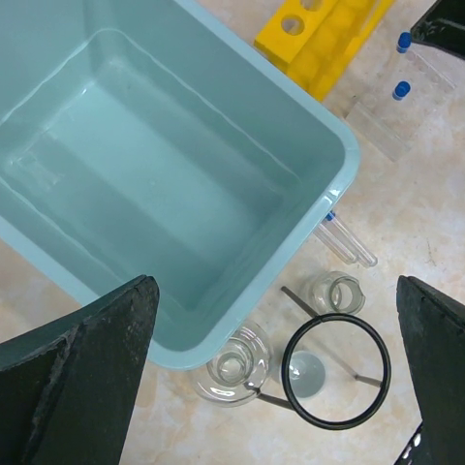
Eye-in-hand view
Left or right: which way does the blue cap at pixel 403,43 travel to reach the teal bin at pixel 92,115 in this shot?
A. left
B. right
A. left
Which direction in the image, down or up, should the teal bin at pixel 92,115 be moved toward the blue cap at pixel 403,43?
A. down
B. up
B. up
